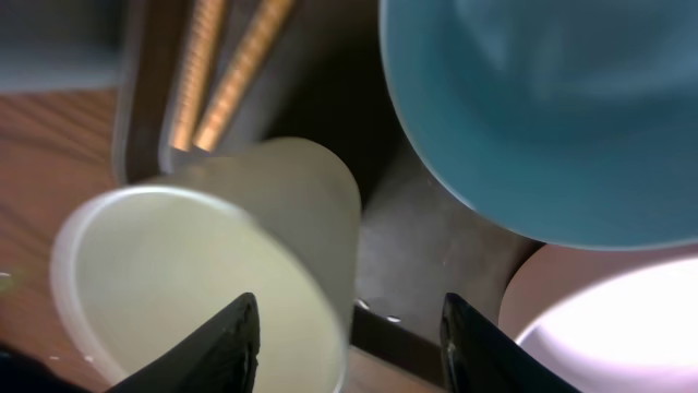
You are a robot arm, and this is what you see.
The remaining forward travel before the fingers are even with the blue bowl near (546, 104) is 5.9 centimetres.
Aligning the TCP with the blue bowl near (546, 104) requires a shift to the right.
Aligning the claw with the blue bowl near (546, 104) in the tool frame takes 7.3 centimetres to the right and 4.8 centimetres up.
